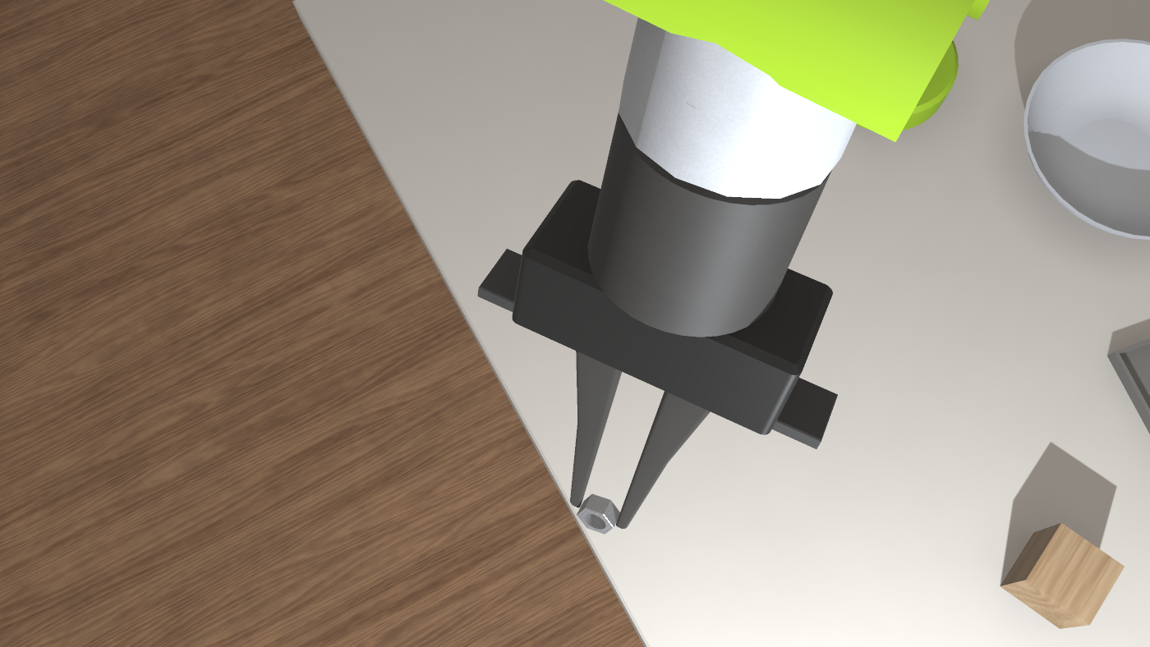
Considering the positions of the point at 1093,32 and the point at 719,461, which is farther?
the point at 1093,32

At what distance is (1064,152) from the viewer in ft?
2.946

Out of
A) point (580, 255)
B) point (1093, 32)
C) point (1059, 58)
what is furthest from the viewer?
point (1093, 32)

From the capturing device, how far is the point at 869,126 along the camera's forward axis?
25.2 centimetres

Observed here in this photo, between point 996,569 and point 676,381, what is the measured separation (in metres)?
0.537

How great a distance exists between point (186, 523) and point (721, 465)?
0.893 metres

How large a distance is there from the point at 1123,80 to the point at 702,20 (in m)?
0.803

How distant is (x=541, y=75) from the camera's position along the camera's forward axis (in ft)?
3.064

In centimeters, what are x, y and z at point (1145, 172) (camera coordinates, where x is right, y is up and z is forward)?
(47.8, 12.7, 89.1)

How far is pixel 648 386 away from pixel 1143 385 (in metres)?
0.386

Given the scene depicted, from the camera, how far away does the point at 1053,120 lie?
90.1cm

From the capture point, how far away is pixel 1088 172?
2.927 feet

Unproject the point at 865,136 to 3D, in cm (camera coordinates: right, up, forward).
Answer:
(24.8, 16.0, 91.0)

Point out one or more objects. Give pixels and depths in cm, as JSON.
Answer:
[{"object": "block", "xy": [1062, 576], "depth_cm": 74.1}]

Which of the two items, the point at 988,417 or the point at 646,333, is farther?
the point at 988,417

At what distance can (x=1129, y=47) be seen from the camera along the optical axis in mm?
890

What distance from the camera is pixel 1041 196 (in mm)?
890

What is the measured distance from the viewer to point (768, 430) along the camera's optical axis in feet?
1.188
